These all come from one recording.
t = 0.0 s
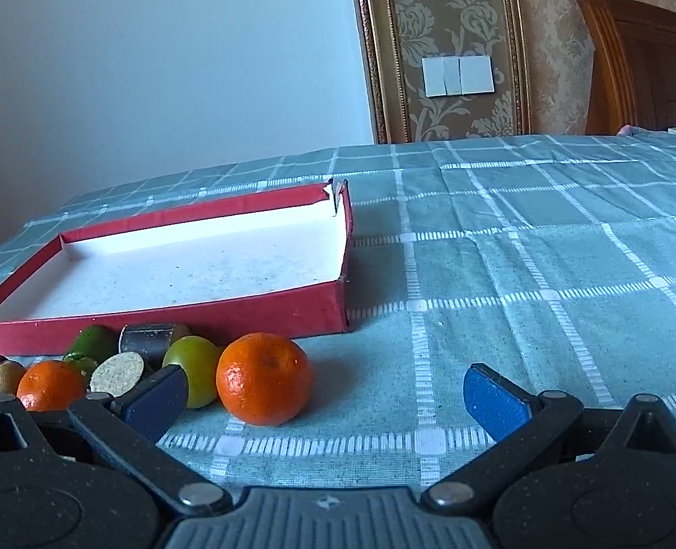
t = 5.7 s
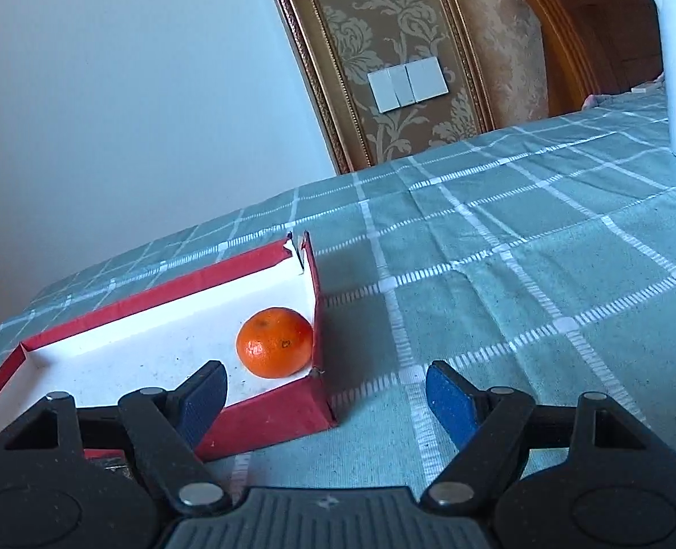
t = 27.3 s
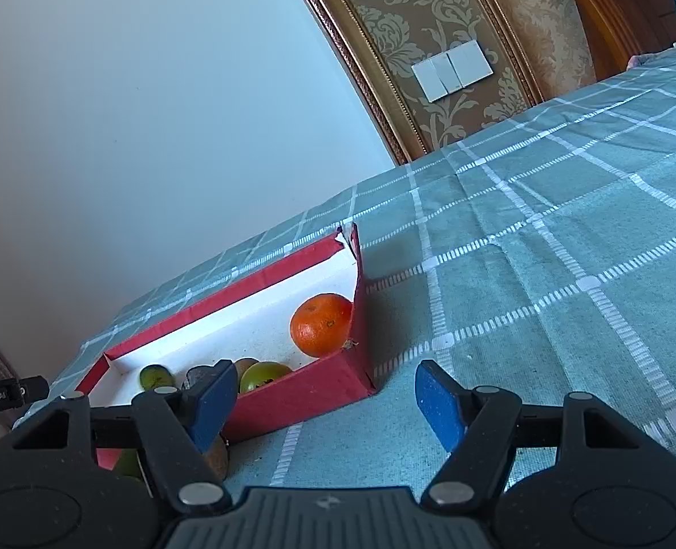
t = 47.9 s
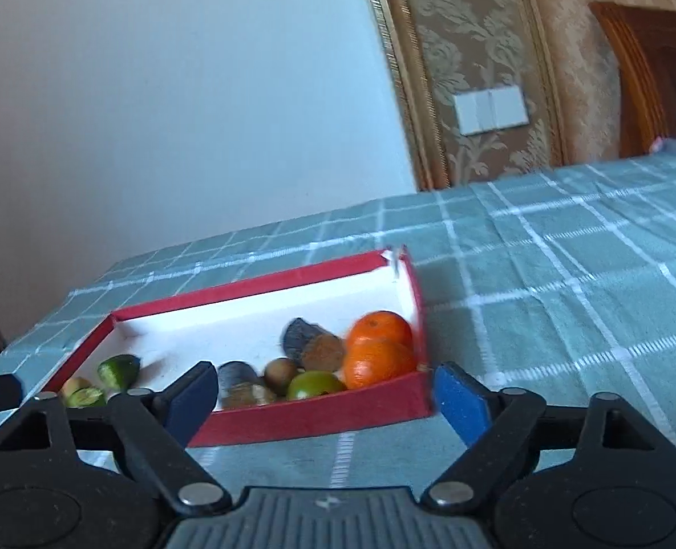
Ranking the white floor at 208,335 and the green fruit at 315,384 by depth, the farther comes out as the white floor.
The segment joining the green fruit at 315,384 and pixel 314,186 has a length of 0.746 m.
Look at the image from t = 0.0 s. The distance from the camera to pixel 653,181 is 0.411 m.
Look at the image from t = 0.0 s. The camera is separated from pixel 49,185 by 0.860 m.
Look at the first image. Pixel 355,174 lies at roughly 0.544 m from the camera.
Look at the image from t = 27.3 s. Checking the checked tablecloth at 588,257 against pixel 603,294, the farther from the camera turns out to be the checked tablecloth at 588,257.
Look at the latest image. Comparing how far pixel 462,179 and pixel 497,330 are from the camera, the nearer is pixel 497,330.
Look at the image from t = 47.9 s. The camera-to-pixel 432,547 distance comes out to 0.046 m.
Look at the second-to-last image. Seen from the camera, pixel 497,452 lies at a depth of 0.068 m.
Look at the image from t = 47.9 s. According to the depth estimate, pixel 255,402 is 0.254 m from the camera.
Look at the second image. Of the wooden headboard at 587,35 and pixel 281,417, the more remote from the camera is the wooden headboard at 587,35.
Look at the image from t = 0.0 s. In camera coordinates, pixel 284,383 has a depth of 0.181 m.
